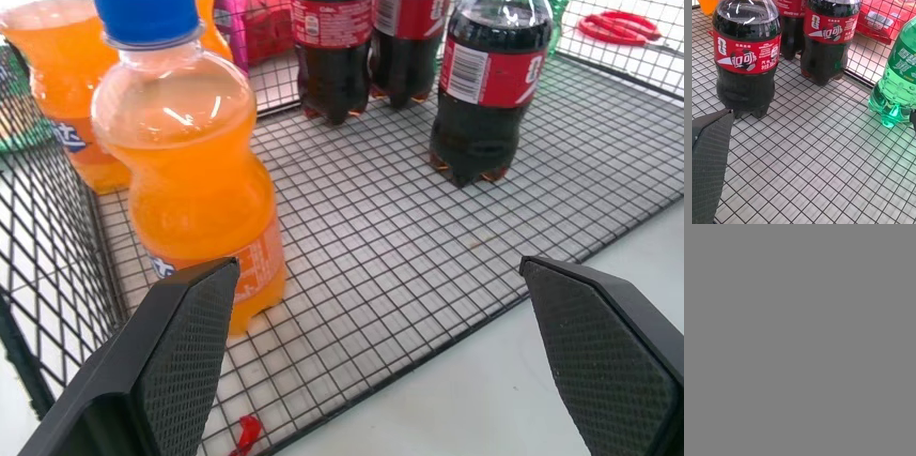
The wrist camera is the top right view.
Can you tell how far the spot at <770, 195> is from the camera? Roughly is fine. Use a full sentence.
Answer:
Measured from the camera, the spot at <770, 195> is 9 inches away.
Which is more close to camera, the spot at <849, 146> or the spot at <743, 24>? Use a full sentence.
Answer:
Between the spot at <849, 146> and the spot at <743, 24>, the one more in the foreground is the spot at <743, 24>.
Depth of the spot at <911, 149> from the viewer? Roughly is fine. Use a full sentence.
Answer:
In camera coordinates, the spot at <911, 149> has a depth of 12 inches.
The spot at <800, 119> vs the spot at <857, 194>, which is nearer the lens? Use a full sentence.
Answer:
Of the spot at <800, 119> and the spot at <857, 194>, the one in front from the camera's view is the spot at <857, 194>.
Give an estimate of the distance between the spot at <857, 194> and the spot at <800, 119>. Roughly is fine. Use a full sentence.
Answer:
The segment joining the spot at <857, 194> and the spot at <800, 119> has a length of 4 inches.
Check: the spot at <806, 0> nearer than 5.1 inches to camera? (yes/no)
Answer:
no
Kindly provide the distance between the spot at <806, 0> and the spot at <911, 149>. Roughly is fine. Use a full sentence.
Answer:
Measured point to point, the spot at <806, 0> and the spot at <911, 149> are 8 inches apart.
What is the direct line distance between the spot at <770, 195> and the spot at <849, 146>? Roughly is fine. Use a full sentence.
Answer:
The spot at <849, 146> lies at a distance from the spot at <770, 195> of about 4 inches.
